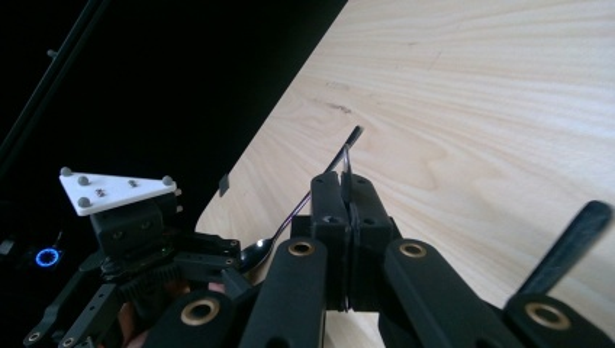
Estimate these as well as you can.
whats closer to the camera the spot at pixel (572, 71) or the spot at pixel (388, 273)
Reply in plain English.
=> The closer one is the spot at pixel (388, 273).
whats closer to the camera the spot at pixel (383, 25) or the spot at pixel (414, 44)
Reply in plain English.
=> The closer one is the spot at pixel (414, 44).
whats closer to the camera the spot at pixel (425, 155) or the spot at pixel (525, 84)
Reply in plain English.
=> The closer one is the spot at pixel (525, 84).
